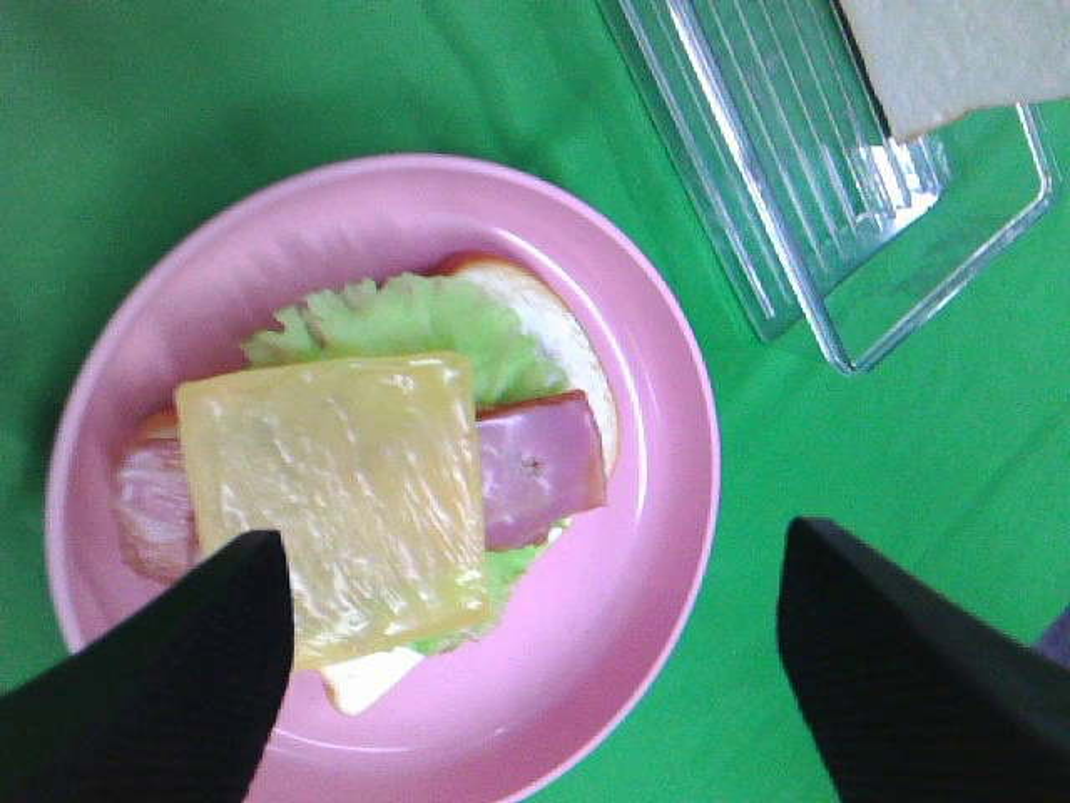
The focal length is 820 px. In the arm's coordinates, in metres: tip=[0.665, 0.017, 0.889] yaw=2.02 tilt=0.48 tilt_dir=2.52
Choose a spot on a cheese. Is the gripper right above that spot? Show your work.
Cheese: at (346, 455)
Spot straight below the gripper: (334, 417)
Gap right in the image ≈ 0.003 m
Gap up in the image ≈ -0.012 m
Image right, in the arm's axes = (cos(yaw), sin(yaw)) = (cos(2.02), sin(2.02)) = (-0.434, 0.901)
Image up, in the arm's axes = (-sin(yaw), cos(yaw)) = (-0.901, -0.434)
Move = gap right × image right + gap up × image up = 0.003 × (-0.434, 0.901) + (-0.012) × (-0.901, -0.434) = (0.010, 0.008) m
Target = tip + move = (0.665, 0.017) + (0.010, 0.008) = (0.675, 0.025) m
Distance to move = √(0.010² + 0.008²) = 0.013 m
Lined up (within 0.02 m)? 0.013 < 0.02, so yes
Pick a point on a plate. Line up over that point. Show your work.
Plate: at (489, 720)
Spot straight below the gripper: (334, 417)
Gap right in the image ≈ 0.057 m
Gap up in the image ≈ -0.116 m
Image right, in the arm's axes = (cos(yaw), sin(yaw)) = (cos(2.02), sin(2.02)) = (-0.434, 0.901)
Image up, in the arm's axes = (-sin(yaw), cos(yaw)) = (-0.901, -0.434)
Move = gap right × image right + gap up × image up = 0.057 × (-0.434, 0.901) + (-0.116) × (-0.901, -0.434) = (0.080, 0.102) m
Target = tip + move = (0.665, 0.017) + (0.080, 0.102) = (0.745, 0.119) m
Distance to move = √(0.080² + 0.102²) = 0.130 m
Lined up before moving (within 0.02 m)? 0.130 ≥ 0.02, so no
